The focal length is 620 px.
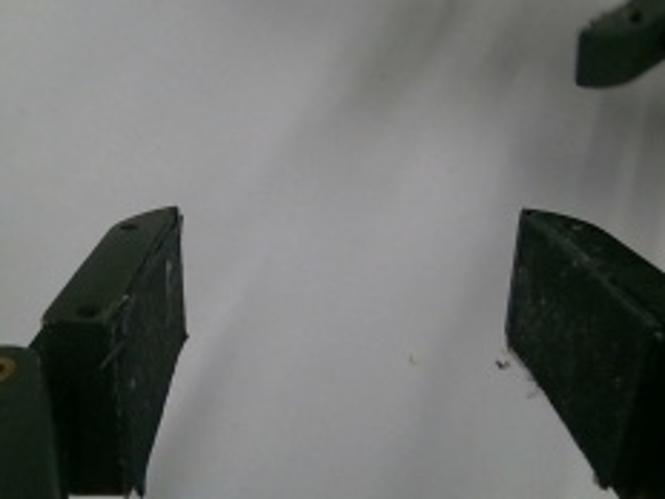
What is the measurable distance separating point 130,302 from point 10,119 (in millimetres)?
133

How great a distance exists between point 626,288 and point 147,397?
0.064 meters

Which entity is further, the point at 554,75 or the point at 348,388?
the point at 554,75

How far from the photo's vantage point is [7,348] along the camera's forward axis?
0.235 feet

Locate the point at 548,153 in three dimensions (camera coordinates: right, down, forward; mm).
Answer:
(87, -39, 259)

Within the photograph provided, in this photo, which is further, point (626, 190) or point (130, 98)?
point (626, 190)

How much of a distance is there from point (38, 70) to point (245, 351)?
0.111 meters

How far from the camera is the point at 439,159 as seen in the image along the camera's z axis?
23.6 cm

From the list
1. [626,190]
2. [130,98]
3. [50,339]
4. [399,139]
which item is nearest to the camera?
[50,339]

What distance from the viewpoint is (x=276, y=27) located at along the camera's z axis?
0.773ft

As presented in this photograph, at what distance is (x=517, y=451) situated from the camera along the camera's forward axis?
194mm

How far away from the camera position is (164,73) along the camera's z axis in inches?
8.19

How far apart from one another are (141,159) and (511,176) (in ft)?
0.457

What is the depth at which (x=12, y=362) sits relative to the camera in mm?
69

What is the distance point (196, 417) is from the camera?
163 millimetres

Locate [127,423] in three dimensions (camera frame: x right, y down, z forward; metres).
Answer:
(-0.025, 0.021, 0.075)

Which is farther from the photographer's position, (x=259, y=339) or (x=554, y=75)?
(x=554, y=75)

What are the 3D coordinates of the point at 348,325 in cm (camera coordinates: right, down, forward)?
(0.4, 2.3, 19.2)

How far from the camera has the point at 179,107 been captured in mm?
204

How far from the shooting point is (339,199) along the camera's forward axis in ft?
0.693

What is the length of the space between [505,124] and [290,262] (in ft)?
0.385

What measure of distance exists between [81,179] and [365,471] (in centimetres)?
11.8

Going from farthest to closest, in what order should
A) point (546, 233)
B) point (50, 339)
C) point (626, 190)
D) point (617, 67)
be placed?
1. point (626, 190)
2. point (617, 67)
3. point (546, 233)
4. point (50, 339)
